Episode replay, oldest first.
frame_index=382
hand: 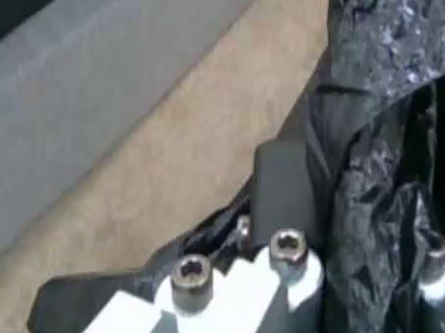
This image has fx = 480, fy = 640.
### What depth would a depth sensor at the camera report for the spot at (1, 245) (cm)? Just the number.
55.2

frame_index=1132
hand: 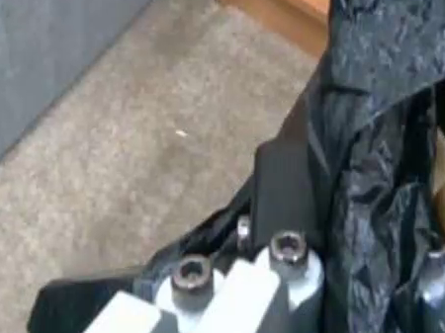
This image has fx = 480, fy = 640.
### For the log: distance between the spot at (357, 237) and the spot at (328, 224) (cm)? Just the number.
0.7

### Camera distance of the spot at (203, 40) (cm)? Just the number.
66.1

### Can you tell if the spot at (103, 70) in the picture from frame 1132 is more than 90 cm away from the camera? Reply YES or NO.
NO

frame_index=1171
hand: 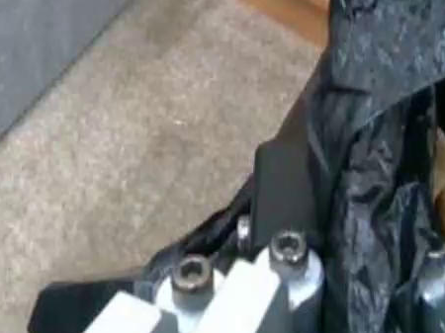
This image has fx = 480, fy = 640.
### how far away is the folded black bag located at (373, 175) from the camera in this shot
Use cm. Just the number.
9.9

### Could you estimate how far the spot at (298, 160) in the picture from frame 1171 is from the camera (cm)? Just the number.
11.8

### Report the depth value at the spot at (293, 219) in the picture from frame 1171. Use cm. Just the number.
10.7

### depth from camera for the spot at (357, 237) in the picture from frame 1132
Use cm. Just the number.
9.3

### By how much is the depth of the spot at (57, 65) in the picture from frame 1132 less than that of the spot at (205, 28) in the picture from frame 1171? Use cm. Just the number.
9.0

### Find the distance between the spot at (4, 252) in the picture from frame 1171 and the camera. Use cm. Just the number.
48.1

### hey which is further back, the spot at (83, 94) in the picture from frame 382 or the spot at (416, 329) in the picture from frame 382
spot at (83, 94) in the picture from frame 382

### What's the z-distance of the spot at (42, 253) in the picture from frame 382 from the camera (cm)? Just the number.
57.5

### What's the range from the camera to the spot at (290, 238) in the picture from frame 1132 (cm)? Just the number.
9.9

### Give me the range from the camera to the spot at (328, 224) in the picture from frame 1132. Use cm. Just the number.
9.8

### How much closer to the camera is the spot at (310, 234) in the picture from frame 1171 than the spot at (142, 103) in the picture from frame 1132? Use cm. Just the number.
49.2

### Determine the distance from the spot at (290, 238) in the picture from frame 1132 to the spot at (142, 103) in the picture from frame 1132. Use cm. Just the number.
51.3

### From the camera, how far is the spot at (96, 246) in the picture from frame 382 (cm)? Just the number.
58.6

